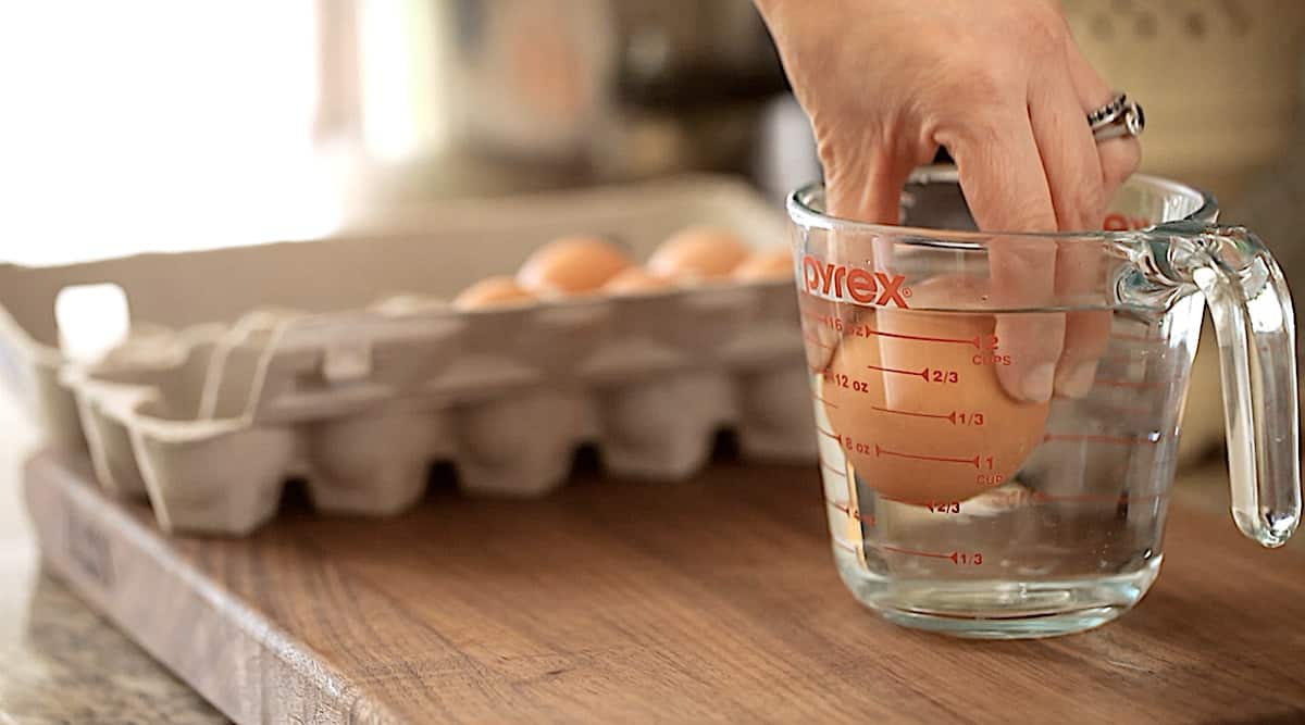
### How much jaw opening does the egg in measuring cup seen at x=928, y=407 require in millimeters?
50 mm

### how far away is the egg in measuring cup seen at x=928, y=407 from the camera in this shot
[millimeters]
646 mm

